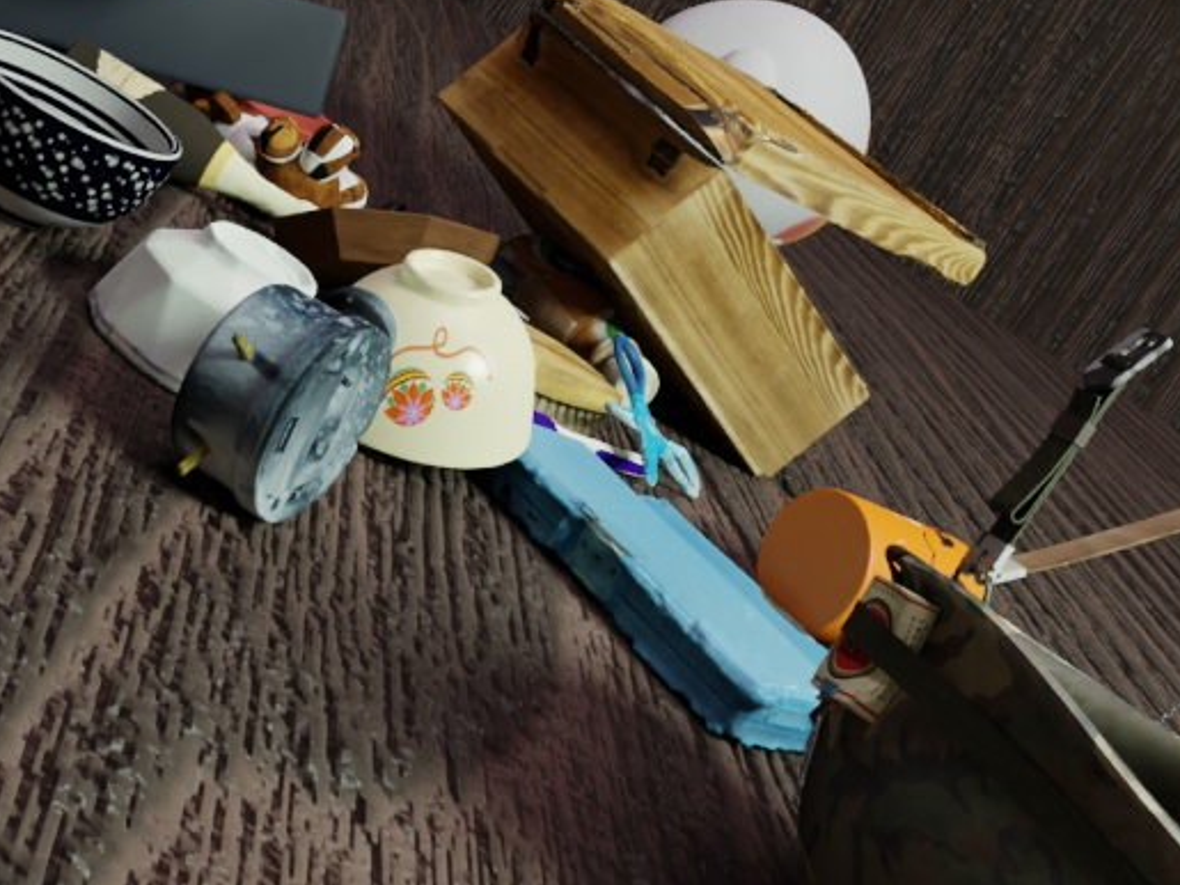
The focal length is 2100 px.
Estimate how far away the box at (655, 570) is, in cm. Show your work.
Edges: (520, 457), (810, 732)
Real size ~ 19.4 cm
Apparent size = sqrt((810 - 520)**2 + (732 - 457)**2) = 400 px
Depth = focal length * real size / apparent size = 2100 * 19.4 / 400 = 101.8 cm
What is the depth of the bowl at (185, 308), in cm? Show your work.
Edges: (113, 348), (272, 240)
Real size ~ 8.7 cm
Apparent size = sqrt((272 - 113)**2 + (348 - 240)**2) = 192 px
Depth = focal length * real size / apparent size = 2100 * 8.7 / 192 = 95.2 cm
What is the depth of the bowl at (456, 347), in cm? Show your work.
Edges: (446, 250), (448, 470)
Real size ~ 10.6 cm
Apparent size = sqrt((448 - 446)**2 + (470 - 250)**2) = 220 px
Depth = focal length * real size / apparent size = 2100 * 10.6 / 220 = 101.2 cm
